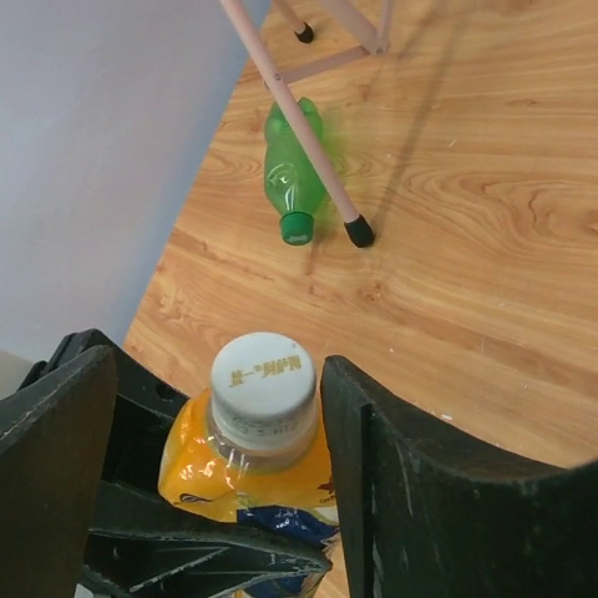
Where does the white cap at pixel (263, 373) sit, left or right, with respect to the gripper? right
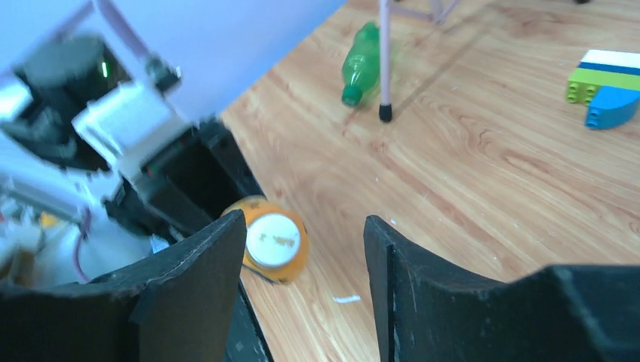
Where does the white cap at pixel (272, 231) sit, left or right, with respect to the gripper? left
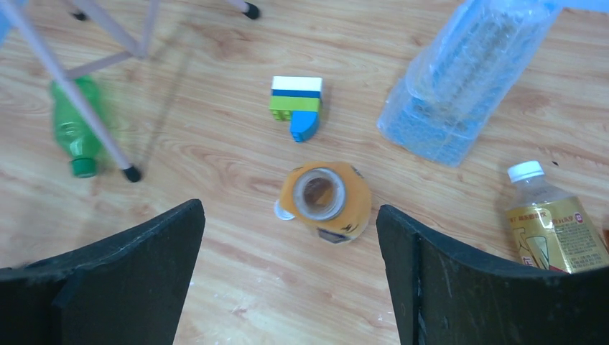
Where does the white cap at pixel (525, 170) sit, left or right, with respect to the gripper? right
